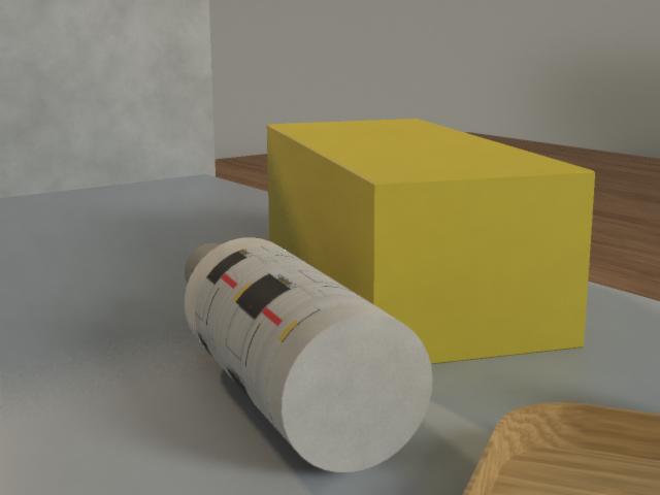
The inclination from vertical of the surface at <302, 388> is 0 degrees.
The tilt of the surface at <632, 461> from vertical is 88 degrees.
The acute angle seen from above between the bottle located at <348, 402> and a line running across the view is 66 degrees.
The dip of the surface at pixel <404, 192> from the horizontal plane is 90 degrees.
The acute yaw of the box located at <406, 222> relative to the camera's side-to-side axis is 75 degrees.
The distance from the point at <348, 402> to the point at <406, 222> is 12cm.
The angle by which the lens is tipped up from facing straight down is 76 degrees.
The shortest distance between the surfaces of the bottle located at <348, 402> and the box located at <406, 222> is 2cm.
